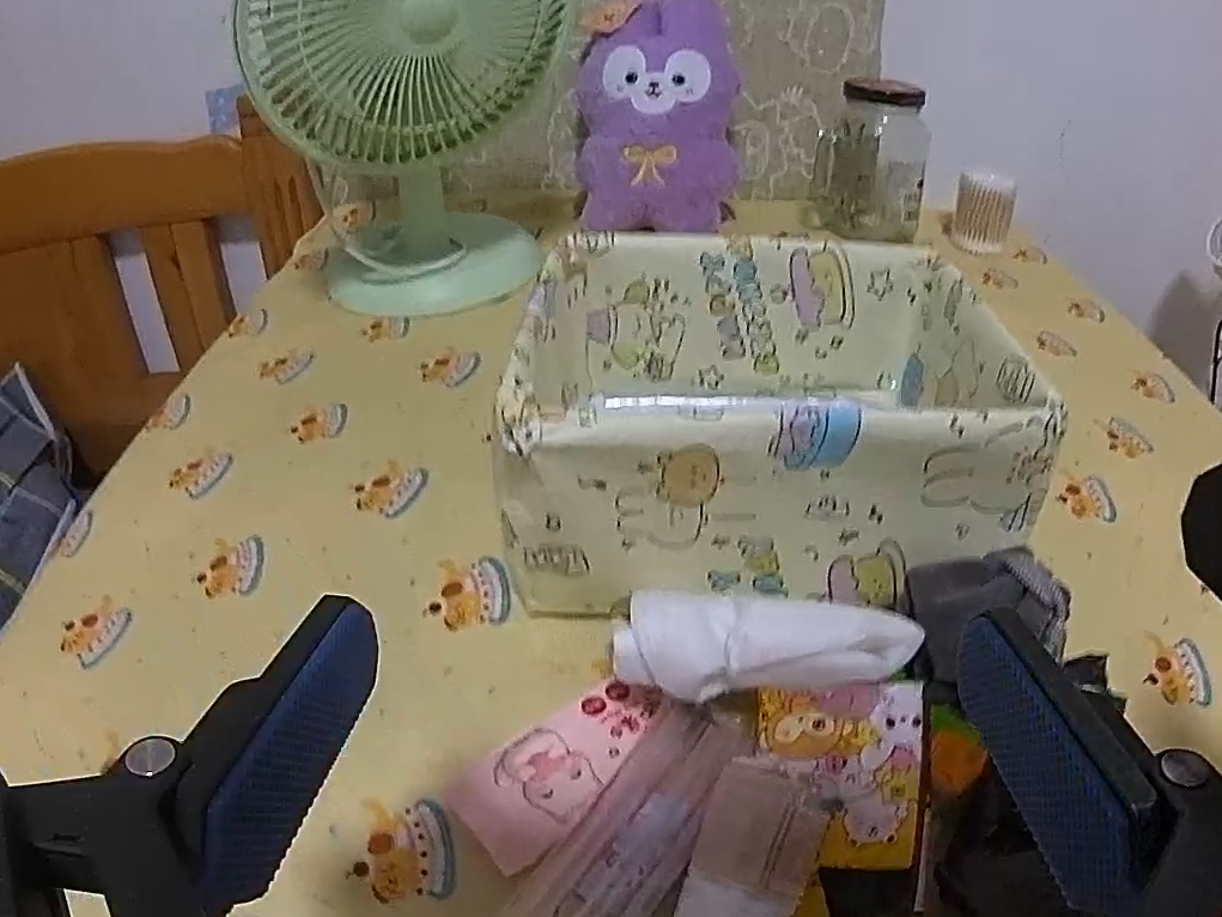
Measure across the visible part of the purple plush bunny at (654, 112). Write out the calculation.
Real span ~ 13.1 cm
Edge pixels: (579, 112), (733, 112)
Span in pixels = 733 - 579 = 154 px
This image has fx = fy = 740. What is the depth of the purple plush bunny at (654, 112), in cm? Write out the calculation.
Depth = focal length * real span / span in pixels = 740 * 13.1 / 154 = 62.9 cm
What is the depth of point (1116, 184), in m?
0.713
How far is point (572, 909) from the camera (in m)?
0.161
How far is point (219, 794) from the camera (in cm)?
6.1
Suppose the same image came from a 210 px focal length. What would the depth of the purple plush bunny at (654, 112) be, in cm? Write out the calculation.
Depth = focal length * real span / span in pixels = 210 * 13.1 / 154 = 17.9 cm
